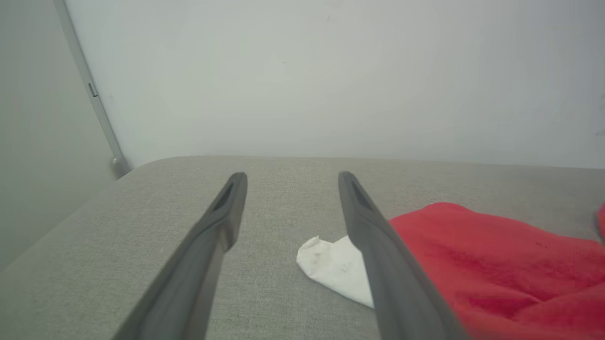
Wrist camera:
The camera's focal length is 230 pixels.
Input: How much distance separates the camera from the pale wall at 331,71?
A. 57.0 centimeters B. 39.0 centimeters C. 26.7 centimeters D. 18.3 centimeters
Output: A.
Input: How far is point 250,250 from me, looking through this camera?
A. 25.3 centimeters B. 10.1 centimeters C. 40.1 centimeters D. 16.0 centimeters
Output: A.
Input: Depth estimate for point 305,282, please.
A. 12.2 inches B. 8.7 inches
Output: B.
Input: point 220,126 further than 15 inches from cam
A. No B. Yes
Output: B.
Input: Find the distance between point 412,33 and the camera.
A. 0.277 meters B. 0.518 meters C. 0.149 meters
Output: B.
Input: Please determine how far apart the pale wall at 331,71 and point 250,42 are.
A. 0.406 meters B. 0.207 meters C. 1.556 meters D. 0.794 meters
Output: B.
